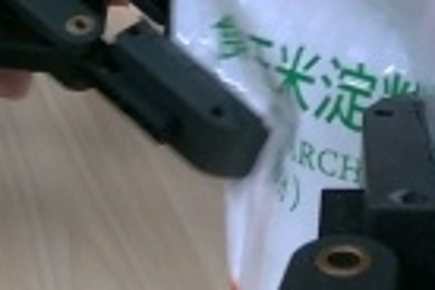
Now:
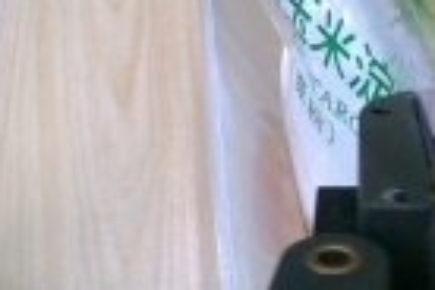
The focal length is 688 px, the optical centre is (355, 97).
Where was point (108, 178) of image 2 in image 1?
out of view
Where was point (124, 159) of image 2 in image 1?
out of view
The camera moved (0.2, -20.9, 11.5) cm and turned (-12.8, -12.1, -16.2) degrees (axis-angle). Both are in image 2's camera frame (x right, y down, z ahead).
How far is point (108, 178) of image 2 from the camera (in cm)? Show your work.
Same point in image 1: out of view, so can't triangulate
Depth: about 27.2 cm
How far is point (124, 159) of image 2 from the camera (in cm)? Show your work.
Same point in image 1: out of view, so can't triangulate
Depth: about 27.6 cm
